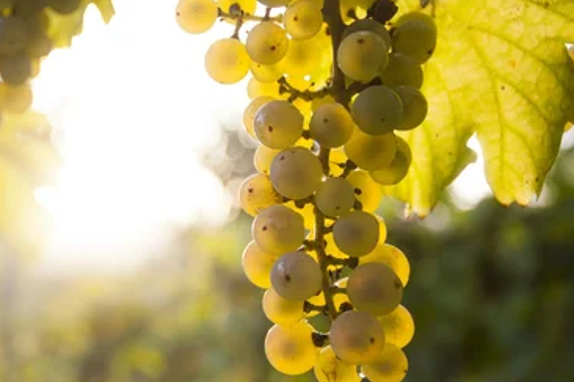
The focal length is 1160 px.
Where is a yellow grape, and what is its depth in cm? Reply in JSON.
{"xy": [278, 230], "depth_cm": 33.1}
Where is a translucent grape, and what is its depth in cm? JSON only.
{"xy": [278, 124], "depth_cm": 33.7}
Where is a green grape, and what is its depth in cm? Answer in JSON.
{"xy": [295, 172], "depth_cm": 33.1}
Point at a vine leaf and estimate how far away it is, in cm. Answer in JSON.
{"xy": [497, 68], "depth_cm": 37.7}
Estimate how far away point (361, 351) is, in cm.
31.0
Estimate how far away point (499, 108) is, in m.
0.380
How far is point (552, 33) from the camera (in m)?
0.362
